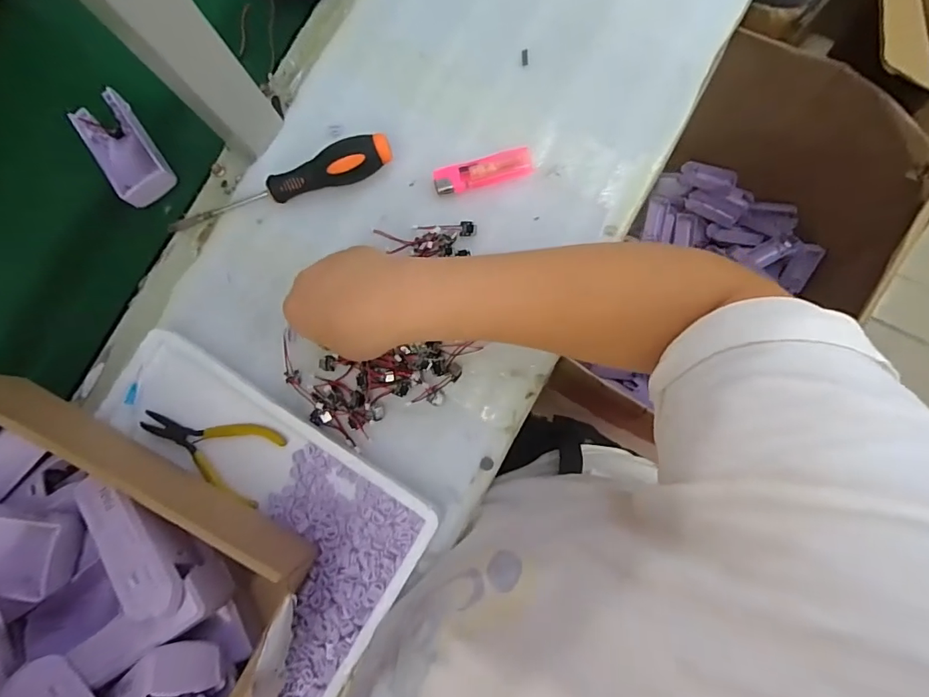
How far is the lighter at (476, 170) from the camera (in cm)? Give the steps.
Opposite edges: (434, 185), (532, 159)
Physical size across the view ≈ 8.3 cm
Size in pixels = √((532 − 434)² + (185 − 159)²) = 101 px
Focal length ≈ 490 px
Distance from the camera = focal length × physical size ÷ size in pixels = 490 × 8.3 ÷ 101 = 40.3 cm
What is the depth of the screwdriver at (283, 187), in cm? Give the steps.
Opposite edges: (180, 231), (376, 133)
Physical size across the view ≈ 18.2 cm
Size in pixels = √((376 − 180)² + (231 − 133)²) = 219 px
Distance from the camera = focal length × physical size ÷ size in pixels = 490 × 18.2 ÷ 219 = 40.7 cm
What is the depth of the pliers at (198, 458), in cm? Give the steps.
Opposite edges: (140, 423), (287, 443)
Physical size across the view ≈ 11.5 cm
Size in pixels = √((287 − 140)² + (443 − 423)²) = 148 px
Distance from the camera = focal length × physical size ÷ size in pixels = 490 × 11.5 ÷ 148 = 38.1 cm
